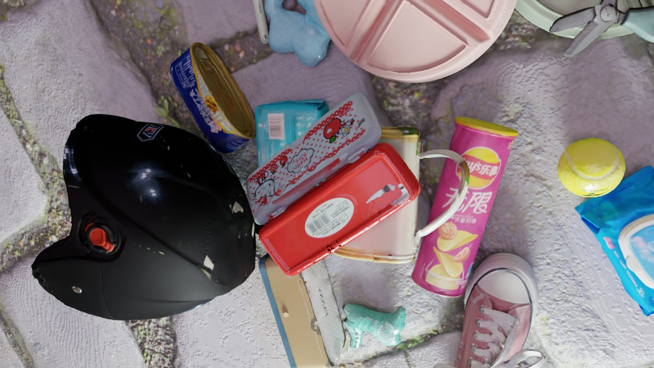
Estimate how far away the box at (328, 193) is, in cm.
55.7
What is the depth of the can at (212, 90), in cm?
63.8
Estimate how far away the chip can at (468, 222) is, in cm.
56.8
